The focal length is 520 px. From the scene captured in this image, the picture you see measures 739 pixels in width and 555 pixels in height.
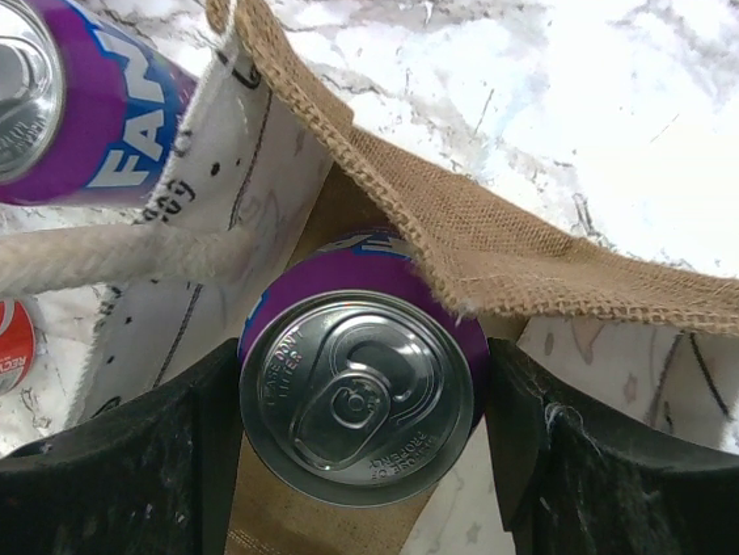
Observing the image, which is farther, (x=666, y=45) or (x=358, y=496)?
(x=666, y=45)

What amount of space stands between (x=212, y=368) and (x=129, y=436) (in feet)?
0.125

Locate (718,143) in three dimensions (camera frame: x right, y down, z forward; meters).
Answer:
(0.161, -0.062, 0.229)

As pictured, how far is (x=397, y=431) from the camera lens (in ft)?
0.386

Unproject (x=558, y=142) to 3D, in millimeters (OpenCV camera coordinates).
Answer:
(88, -63, 236)

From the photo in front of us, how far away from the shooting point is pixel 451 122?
24.1cm

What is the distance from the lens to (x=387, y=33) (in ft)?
0.784

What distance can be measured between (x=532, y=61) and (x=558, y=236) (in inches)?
3.21

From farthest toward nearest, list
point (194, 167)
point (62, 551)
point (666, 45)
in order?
1. point (666, 45)
2. point (194, 167)
3. point (62, 551)

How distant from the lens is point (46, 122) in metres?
0.143

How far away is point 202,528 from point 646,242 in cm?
22.3

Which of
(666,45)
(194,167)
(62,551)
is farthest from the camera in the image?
(666,45)

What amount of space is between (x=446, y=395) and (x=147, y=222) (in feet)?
0.238

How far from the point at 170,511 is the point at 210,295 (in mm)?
67

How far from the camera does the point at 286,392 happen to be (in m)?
0.117

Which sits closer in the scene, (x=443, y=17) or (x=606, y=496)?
(x=606, y=496)

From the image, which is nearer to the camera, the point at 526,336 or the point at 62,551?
the point at 62,551

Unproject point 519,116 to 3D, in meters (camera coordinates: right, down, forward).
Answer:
(0.070, -0.075, 0.237)

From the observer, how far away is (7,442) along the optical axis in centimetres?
28.4

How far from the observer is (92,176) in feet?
0.523

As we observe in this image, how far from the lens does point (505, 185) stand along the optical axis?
24.1cm

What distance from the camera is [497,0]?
0.763ft

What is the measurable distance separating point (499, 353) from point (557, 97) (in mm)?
158
